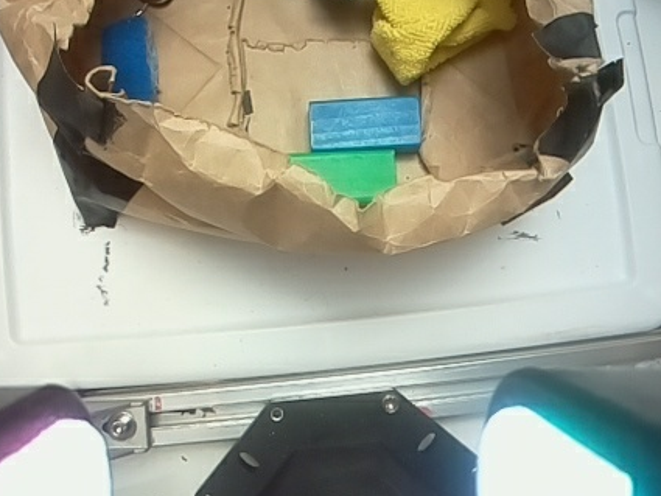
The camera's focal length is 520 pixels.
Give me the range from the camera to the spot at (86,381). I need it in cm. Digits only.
26.3
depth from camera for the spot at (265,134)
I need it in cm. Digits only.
28.6
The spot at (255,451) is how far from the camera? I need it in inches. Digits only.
9.9
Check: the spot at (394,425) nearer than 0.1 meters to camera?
no
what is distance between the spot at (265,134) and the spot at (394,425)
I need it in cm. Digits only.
16.9
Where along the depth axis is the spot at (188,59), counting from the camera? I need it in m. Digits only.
0.285
